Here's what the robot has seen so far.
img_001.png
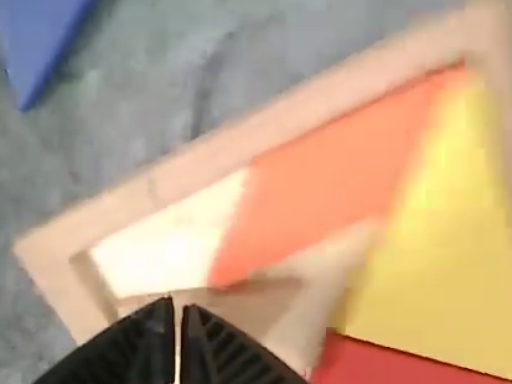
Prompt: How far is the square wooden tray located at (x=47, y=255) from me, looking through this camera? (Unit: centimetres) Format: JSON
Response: {"value_cm": 13.0}

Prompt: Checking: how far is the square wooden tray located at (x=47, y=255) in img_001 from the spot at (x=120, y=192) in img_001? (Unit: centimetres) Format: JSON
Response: {"value_cm": 2.3}

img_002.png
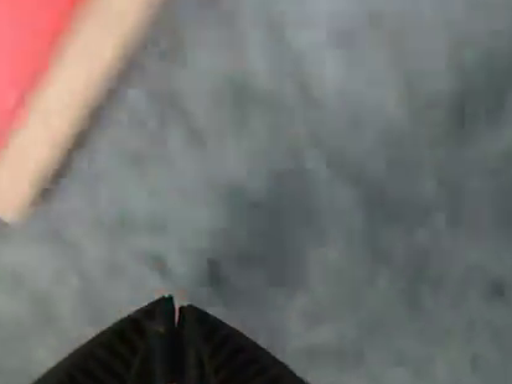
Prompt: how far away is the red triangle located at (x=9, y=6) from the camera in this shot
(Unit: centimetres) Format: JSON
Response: {"value_cm": 9.8}

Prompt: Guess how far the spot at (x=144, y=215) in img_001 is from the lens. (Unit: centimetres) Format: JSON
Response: {"value_cm": 13.2}

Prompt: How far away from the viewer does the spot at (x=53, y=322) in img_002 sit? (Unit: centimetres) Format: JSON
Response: {"value_cm": 12.8}

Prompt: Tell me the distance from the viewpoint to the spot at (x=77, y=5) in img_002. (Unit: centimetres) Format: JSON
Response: {"value_cm": 9.9}

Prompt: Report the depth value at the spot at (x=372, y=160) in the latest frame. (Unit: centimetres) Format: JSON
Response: {"value_cm": 12.0}

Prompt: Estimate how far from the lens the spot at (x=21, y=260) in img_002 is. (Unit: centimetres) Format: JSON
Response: {"value_cm": 12.3}

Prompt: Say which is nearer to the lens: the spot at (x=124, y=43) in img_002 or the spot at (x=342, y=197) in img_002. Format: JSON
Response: {"value": "spot at (x=124, y=43) in img_002"}

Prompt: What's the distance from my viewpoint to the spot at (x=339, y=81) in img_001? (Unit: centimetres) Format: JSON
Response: {"value_cm": 12.8}

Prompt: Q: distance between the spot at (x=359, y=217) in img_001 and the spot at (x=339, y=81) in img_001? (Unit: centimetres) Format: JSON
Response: {"value_cm": 3.3}

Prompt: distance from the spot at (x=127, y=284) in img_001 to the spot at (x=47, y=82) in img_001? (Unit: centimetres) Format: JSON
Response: {"value_cm": 5.3}

